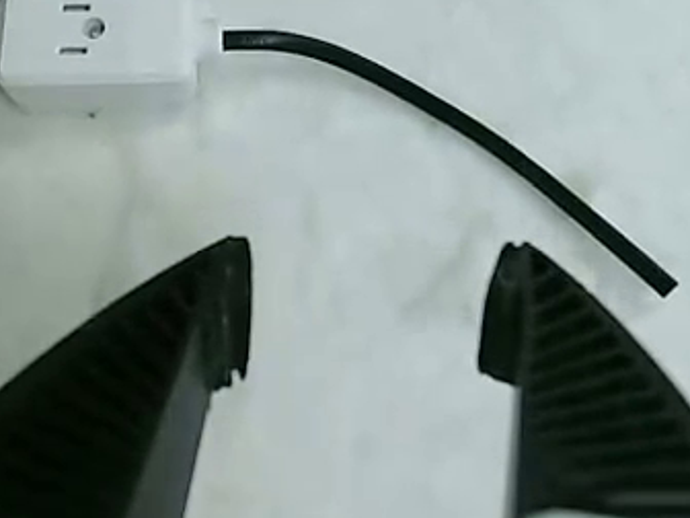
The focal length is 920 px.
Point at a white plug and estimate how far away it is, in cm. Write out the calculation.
Location: (87, 48)
Edge pixels: (1, 46), (220, 46)
Span in the image = 220 - 1 = 219 px
True span ≈ 5.3 cm
Depth = focal length · true span / span in the image = 920 · 5.3 / 219 = 22.3 cm
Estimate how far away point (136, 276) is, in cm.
22.6
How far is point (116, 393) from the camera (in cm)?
10.2
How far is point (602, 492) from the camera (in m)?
0.09
